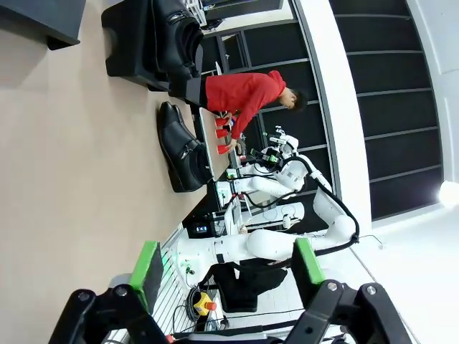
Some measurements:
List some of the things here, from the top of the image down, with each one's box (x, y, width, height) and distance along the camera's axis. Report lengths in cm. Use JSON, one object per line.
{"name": "black leather shoe", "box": [151, 0, 46, 80], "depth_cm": 46.5}
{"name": "black leather shoe", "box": [156, 102, 56, 91], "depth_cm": 71.4}
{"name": "red cup", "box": [215, 118, 12, 9], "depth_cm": 263.2}
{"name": "red cup", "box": [215, 129, 14, 9], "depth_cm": 256.3}
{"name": "black cloth", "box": [204, 259, 84, 53], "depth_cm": 238.9}

